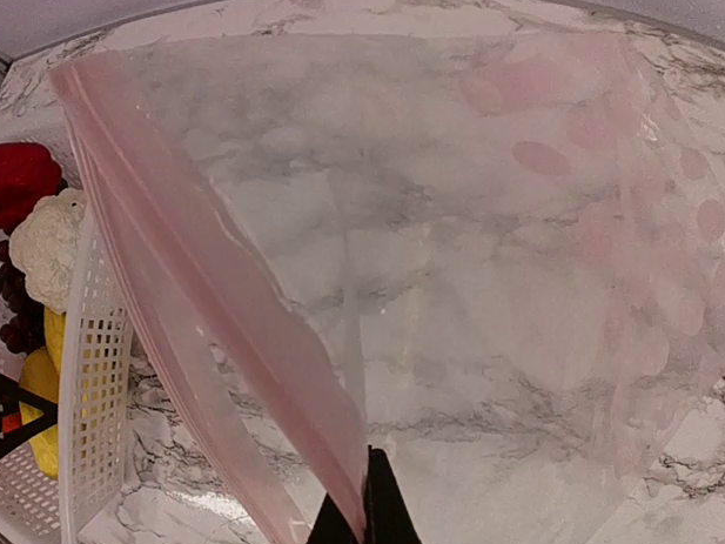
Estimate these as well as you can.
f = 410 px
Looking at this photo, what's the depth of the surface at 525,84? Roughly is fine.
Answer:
29 centimeters.
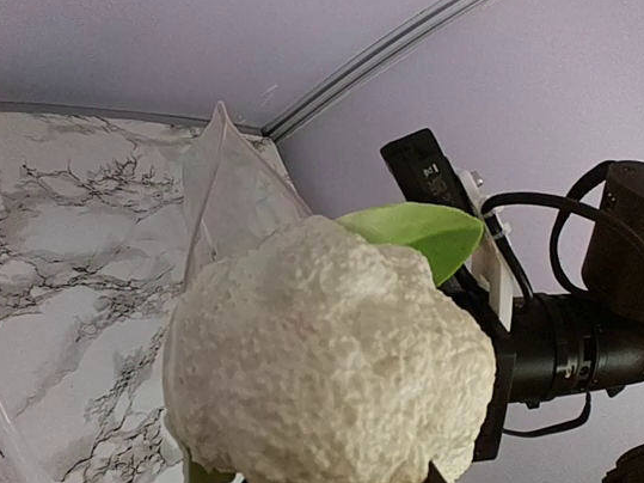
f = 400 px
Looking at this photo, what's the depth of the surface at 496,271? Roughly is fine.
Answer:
16 centimeters.
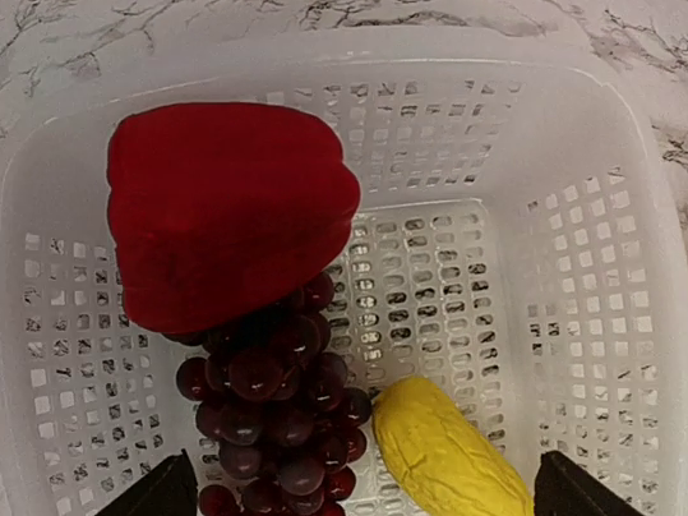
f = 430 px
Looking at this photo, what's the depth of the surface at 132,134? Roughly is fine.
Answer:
12 centimeters.
